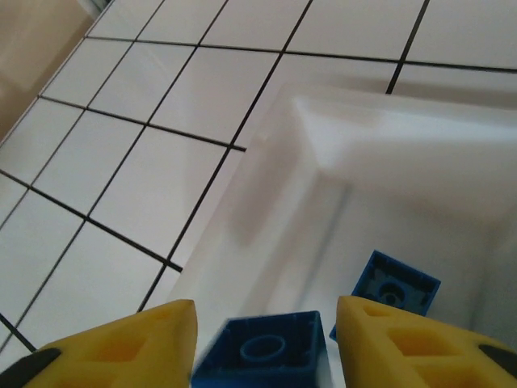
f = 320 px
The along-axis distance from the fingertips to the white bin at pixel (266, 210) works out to 0.07 meters.
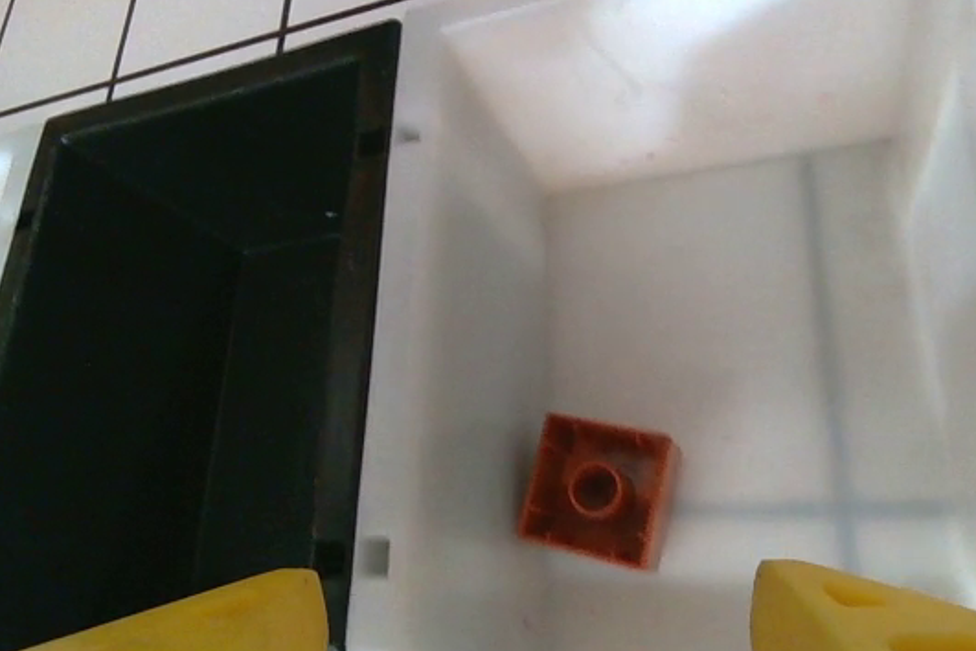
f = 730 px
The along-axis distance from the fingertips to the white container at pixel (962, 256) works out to 0.06 meters.
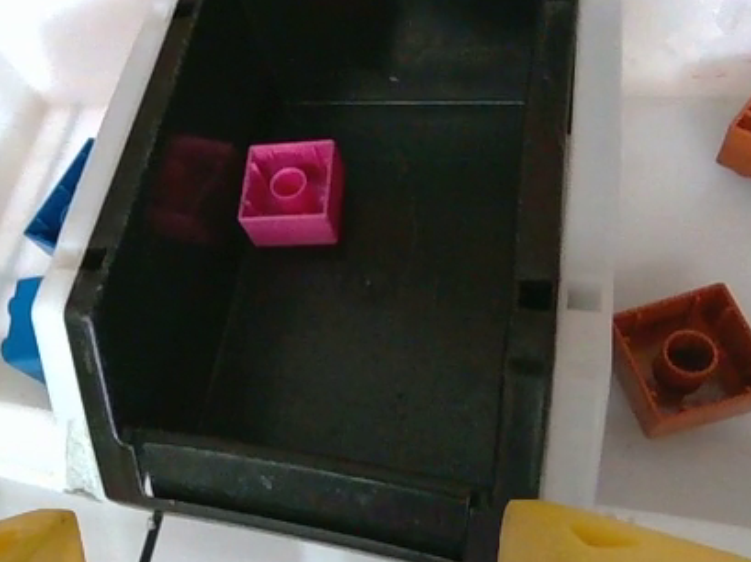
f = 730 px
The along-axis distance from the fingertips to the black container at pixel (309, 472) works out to 0.08 meters.
